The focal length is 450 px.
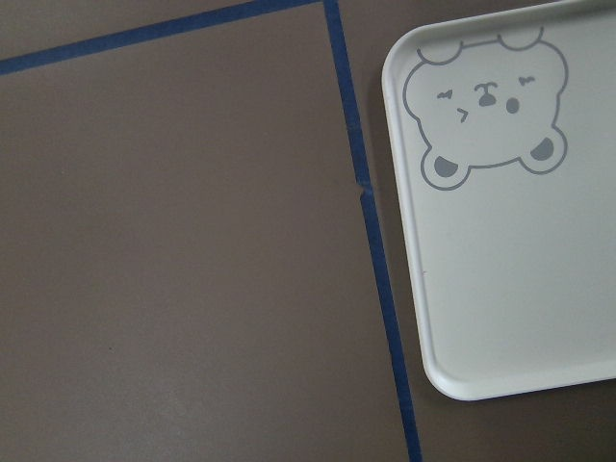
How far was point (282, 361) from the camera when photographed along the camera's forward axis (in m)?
0.34

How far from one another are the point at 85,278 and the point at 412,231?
0.807 ft

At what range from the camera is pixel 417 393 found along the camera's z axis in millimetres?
342

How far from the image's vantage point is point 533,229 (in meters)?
0.32

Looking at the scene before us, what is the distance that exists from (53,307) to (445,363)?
0.30m

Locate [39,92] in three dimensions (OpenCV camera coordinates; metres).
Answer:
(-0.192, -0.101, 0.319)

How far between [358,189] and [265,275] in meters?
0.09

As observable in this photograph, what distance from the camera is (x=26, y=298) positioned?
34.1 centimetres

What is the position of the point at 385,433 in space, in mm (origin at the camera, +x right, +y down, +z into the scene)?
(60, 155, 347)

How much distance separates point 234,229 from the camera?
1.080ft

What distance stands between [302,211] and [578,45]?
220 millimetres

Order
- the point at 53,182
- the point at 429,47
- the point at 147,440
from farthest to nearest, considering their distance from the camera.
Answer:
the point at 147,440
the point at 53,182
the point at 429,47

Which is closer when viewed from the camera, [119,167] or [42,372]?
[119,167]

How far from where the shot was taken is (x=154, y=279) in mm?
336

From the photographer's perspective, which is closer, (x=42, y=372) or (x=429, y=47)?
(x=429, y=47)

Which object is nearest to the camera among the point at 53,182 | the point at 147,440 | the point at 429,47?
the point at 429,47

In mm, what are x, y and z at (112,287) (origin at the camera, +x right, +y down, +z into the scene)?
(-148, 41, 338)

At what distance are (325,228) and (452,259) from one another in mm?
95

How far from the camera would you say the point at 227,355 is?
0.34m

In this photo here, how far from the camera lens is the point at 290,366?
1.123ft

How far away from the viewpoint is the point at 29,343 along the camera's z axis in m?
0.34

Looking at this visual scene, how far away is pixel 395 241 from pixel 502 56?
146 millimetres
